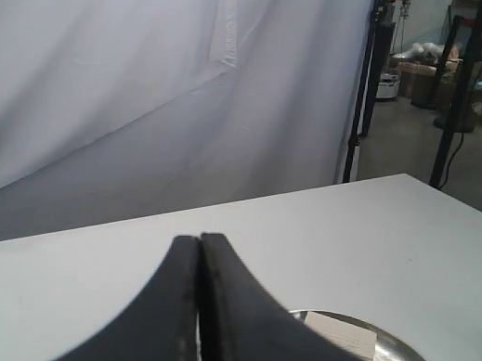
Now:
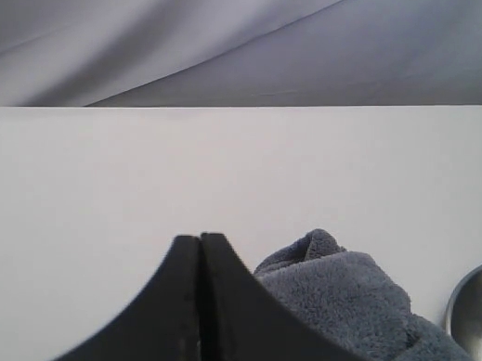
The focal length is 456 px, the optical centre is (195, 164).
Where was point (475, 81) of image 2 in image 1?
[241, 164]
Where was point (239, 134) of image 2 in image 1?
[79, 257]
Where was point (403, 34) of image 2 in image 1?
[187, 137]
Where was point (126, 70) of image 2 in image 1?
out of view
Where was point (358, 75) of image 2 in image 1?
[160, 169]
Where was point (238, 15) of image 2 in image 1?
[56, 134]
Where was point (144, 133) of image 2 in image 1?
out of view
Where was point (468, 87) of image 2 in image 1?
[238, 168]
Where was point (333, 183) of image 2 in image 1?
hidden
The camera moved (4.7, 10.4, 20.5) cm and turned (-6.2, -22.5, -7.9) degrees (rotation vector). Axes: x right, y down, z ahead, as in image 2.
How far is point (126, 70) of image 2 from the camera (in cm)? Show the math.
Same point in image 1: out of view, so can't triangulate
Depth ≈ 108.0 cm
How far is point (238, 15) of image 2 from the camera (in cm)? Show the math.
Same point in image 1: (56, 134)
Lens distortion: small
Without the rotation = (56, 134) rotated by (6.2, 22.5, 7.9) degrees = (247, 79)
Shift in y = 79 - 15 = 64 px
Pixels from centre = 79 - 164 = -85 px
Depth = (focal length × move down - pixels from centre × move ahead) / shift = (456 × 10.4 - (-85) × 20.5) / 64 = (4742.4 - (-1742.5)) / 64 = 6484.9 / 64 = 101.3 cm
